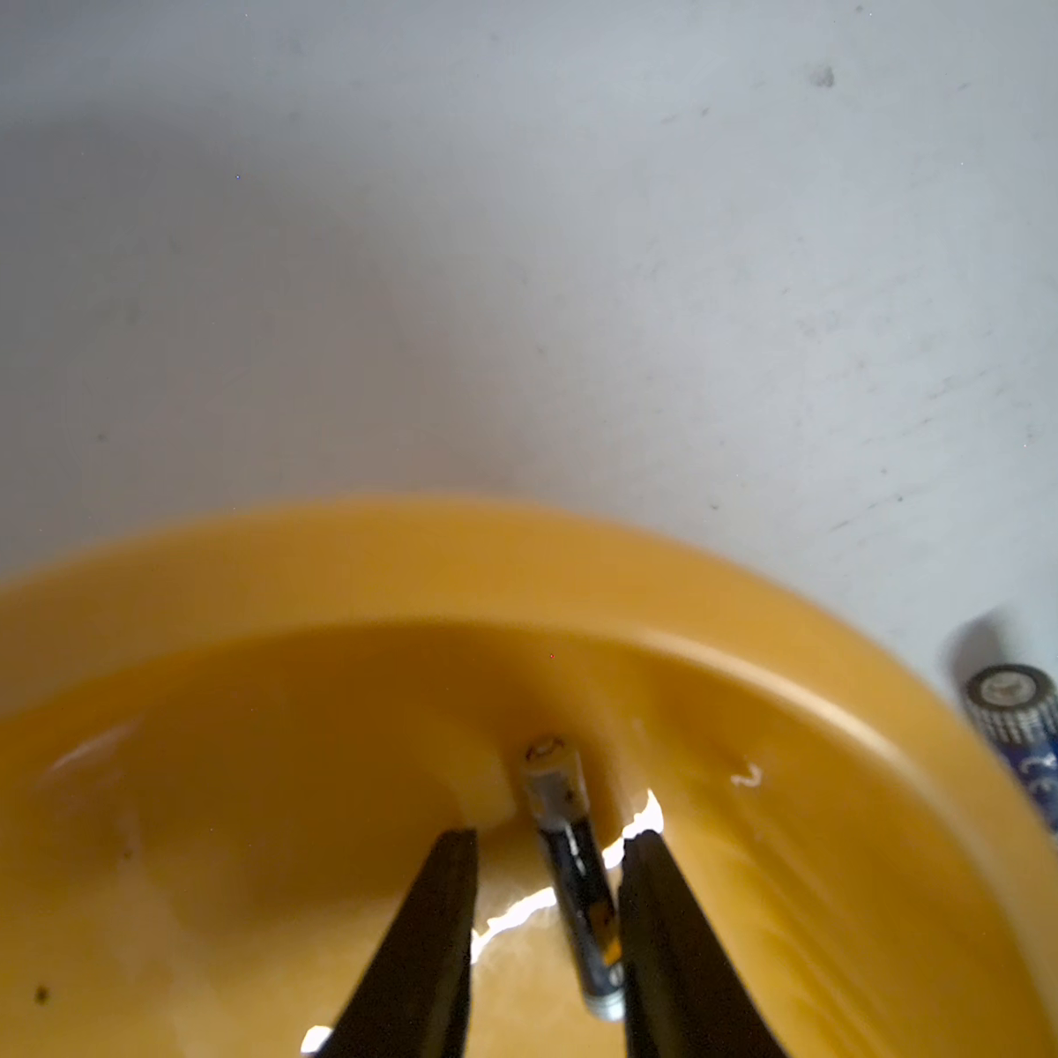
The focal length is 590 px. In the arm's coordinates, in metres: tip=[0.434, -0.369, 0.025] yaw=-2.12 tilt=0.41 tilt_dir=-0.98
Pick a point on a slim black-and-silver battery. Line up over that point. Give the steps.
Slim black-and-silver battery: pixel (553, 769)
Spot straight below the gripper: (555, 854)
Offset right in the image ≈ 0.000 m
Offset up in the image ≈ 0.014 m
Image right, in the arm's axes = (cos(yaw), sin(yaw)) = (cos(-2.12), sin(-2.12)) = (-0.522, -0.853)
Image up, in the arm's axes = (-sin(yaw), cos(yaw)) = (0.853, -0.522)
Move = offset right × image right + offset up × image up = 0.000 × (-0.522, -0.853) + 0.014 × (0.853, -0.522) = (0.012, -0.007) m
New position = tip + move = (0.434, -0.369) + (0.012, -0.007) = (0.446, -0.376) m
Distance to move = √(0.012² + (-0.007)²) = 0.014 m
Lined up to begin with (within 0.02 m)? 0.014 < 0.02, so yes
